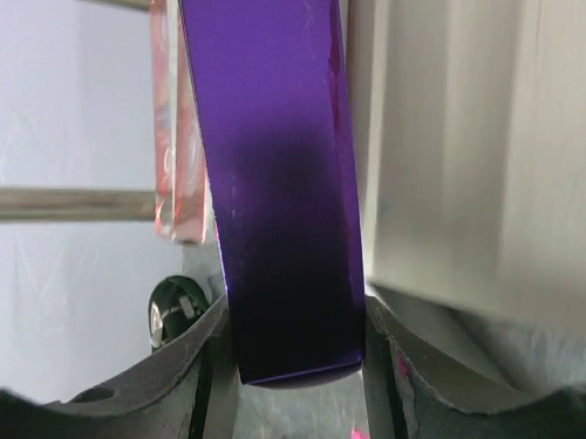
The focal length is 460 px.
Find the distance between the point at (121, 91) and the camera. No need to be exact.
26 in
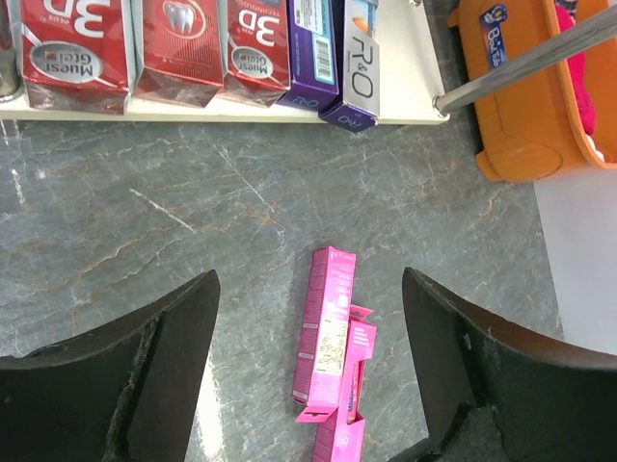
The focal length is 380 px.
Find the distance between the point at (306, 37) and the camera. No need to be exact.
13 in
